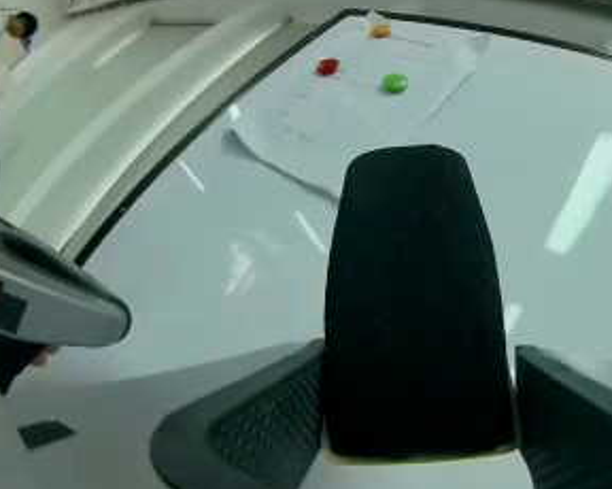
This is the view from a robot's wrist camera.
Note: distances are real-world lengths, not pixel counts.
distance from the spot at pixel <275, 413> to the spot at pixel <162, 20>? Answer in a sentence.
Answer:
The distance of the spot at pixel <275, 413> from the spot at pixel <162, 20> is about 145.0 inches.
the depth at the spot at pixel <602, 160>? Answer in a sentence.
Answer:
The camera is separated from the spot at pixel <602, 160> by 7.3 inches.
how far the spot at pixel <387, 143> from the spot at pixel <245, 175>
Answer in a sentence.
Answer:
A string stretched from the spot at pixel <387, 143> to the spot at pixel <245, 175> would measure 5.6 inches.
